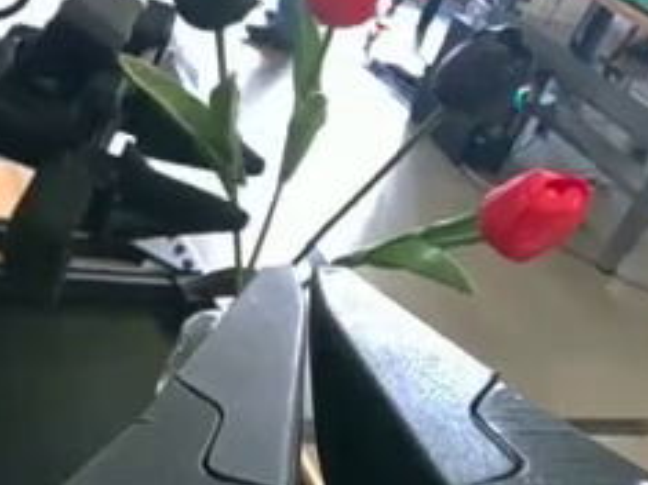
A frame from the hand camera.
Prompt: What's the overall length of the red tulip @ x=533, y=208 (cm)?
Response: About 4.8 cm, I think.

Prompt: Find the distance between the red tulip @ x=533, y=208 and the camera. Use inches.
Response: Estimated at 14.7 in.

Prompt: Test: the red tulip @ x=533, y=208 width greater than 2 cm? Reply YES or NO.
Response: YES.

